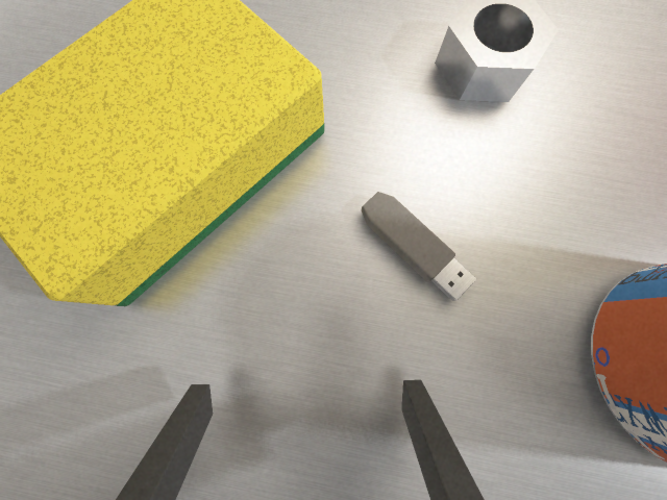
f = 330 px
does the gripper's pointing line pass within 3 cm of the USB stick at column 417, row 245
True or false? false
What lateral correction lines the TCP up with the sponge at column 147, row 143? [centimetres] 5.2 left
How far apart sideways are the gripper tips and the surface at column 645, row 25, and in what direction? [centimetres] 16.1 right
